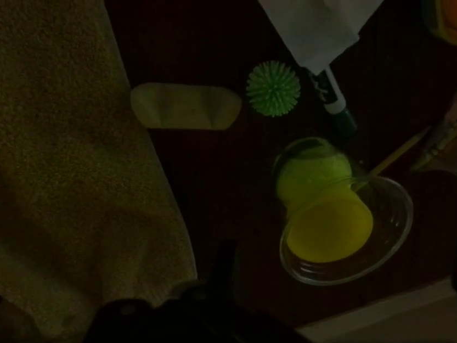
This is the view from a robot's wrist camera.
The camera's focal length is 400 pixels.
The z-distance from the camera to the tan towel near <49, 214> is 306 millimetres.
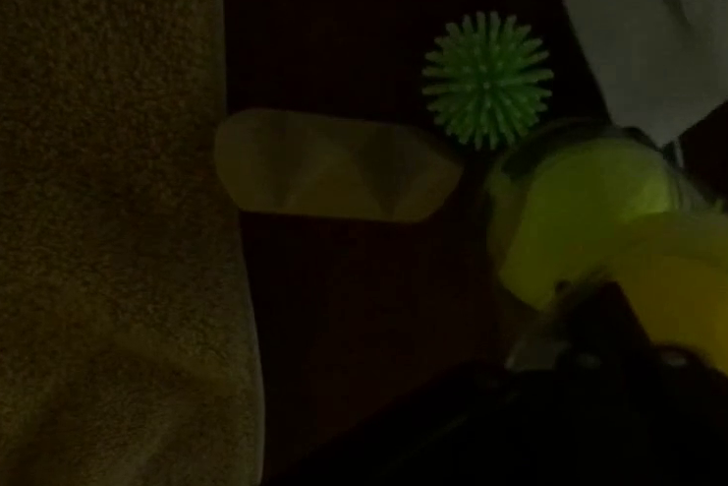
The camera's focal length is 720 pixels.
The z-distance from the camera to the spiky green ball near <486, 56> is 217 millimetres.
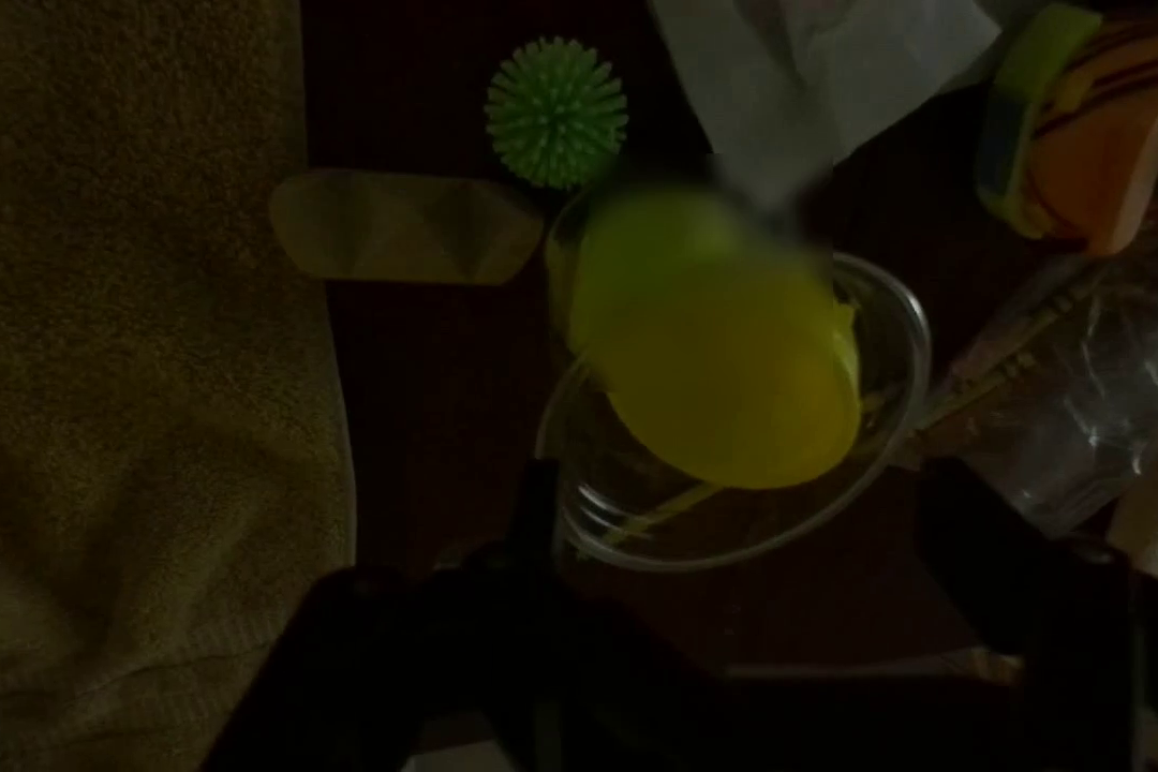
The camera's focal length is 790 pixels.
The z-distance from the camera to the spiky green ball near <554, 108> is 219 millimetres.
